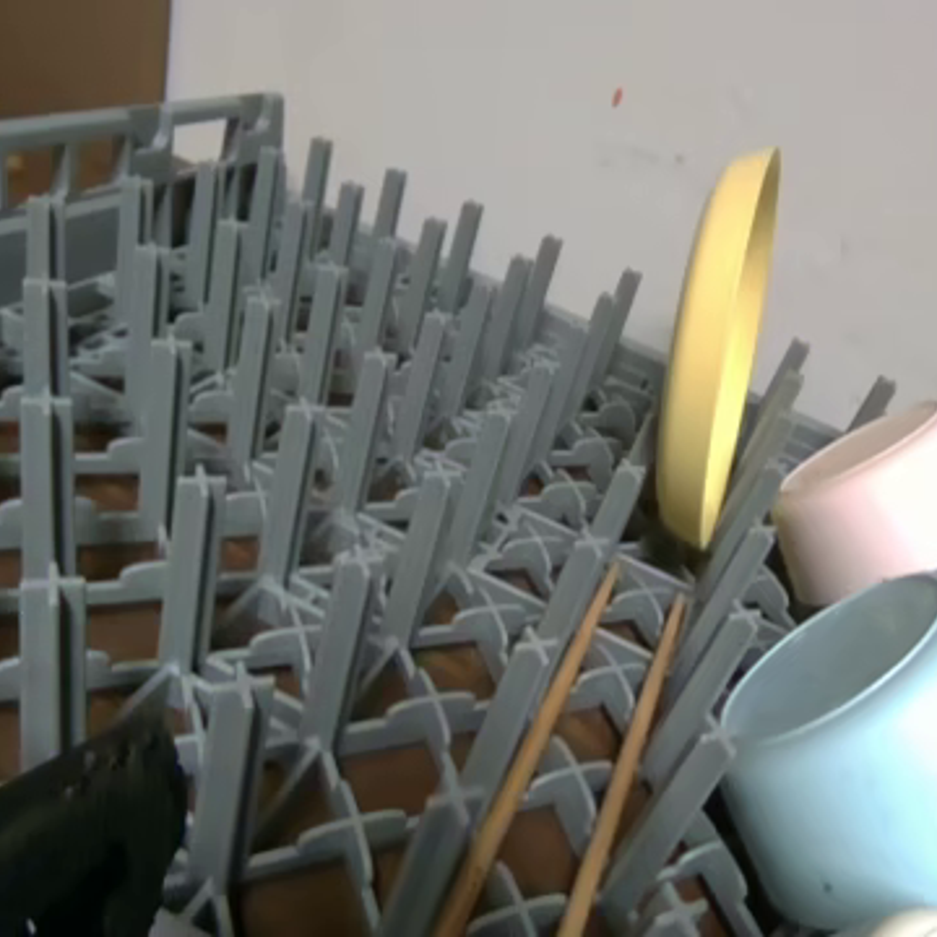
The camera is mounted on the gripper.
What lateral offset separates the pinkish-white bowl at pixel 904,495 from the gripper's fingertips? -> It comes to 14.0 centimetres to the right.
How far would the fingers have to move in a straight line to touch the light blue bowl at pixel 922,659? -> Around 16.1 centimetres, I'd say.
How far forward, along the gripper's axis, is the pinkish-white bowl at pixel 904,495 from the tips of the jaws? -> That'd be 23.0 centimetres.
